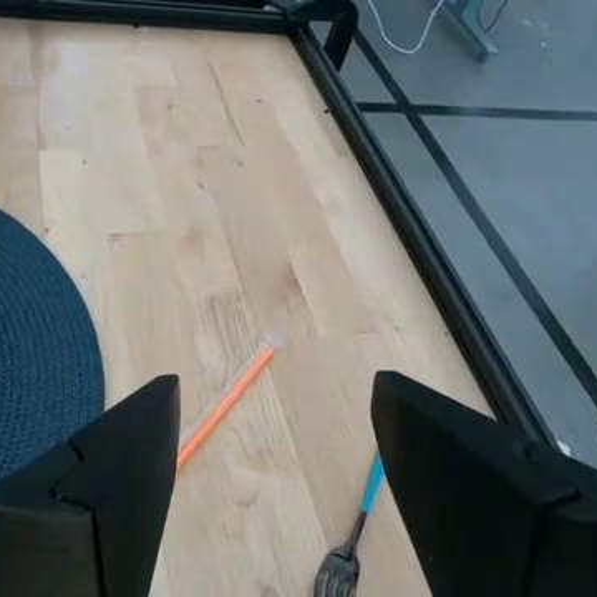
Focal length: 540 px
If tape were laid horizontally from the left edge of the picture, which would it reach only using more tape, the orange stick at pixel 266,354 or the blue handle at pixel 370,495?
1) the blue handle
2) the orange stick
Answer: 1
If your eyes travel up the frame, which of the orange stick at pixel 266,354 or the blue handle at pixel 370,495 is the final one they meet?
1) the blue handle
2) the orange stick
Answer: 2
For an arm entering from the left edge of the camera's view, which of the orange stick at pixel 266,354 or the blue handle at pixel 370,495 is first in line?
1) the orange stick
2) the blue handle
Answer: 1
